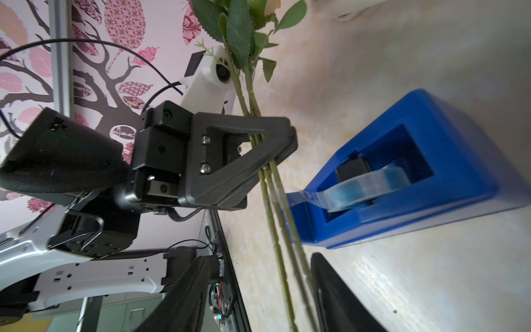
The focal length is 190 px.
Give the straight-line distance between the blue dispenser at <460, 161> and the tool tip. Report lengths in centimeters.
10.3
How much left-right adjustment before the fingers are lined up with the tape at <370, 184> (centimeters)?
6.5 right
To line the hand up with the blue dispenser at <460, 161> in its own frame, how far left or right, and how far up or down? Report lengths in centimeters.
8.9 right, then 5.0 up
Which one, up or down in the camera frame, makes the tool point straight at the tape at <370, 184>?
up
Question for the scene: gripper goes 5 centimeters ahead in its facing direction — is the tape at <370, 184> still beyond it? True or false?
false
